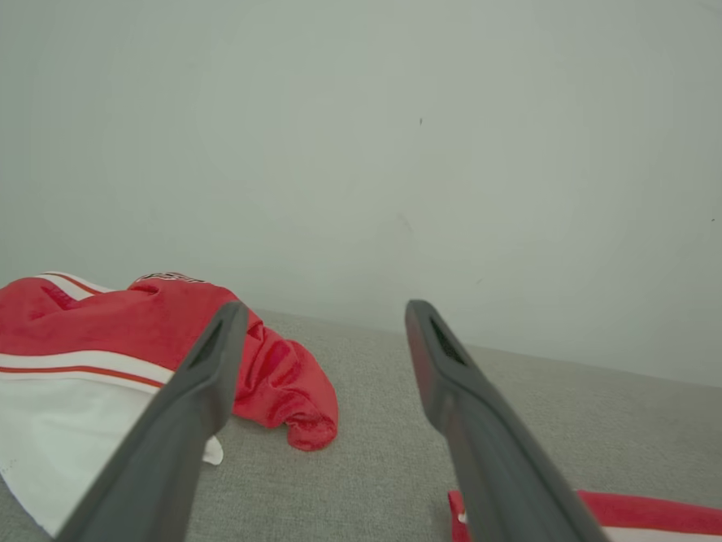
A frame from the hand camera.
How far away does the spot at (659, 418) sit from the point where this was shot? 409 mm.
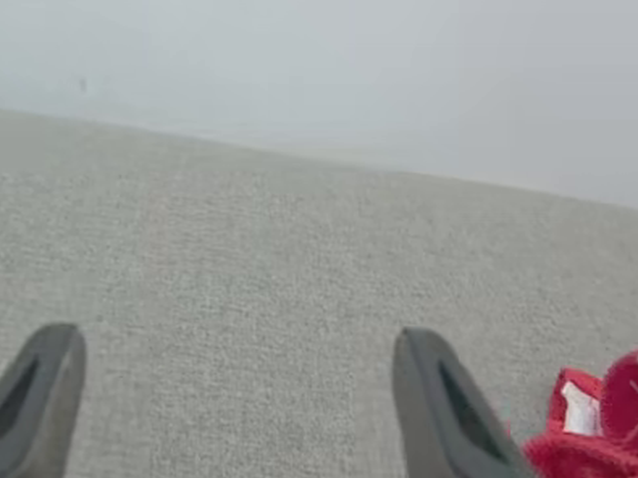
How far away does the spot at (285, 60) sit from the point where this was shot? 630 mm.
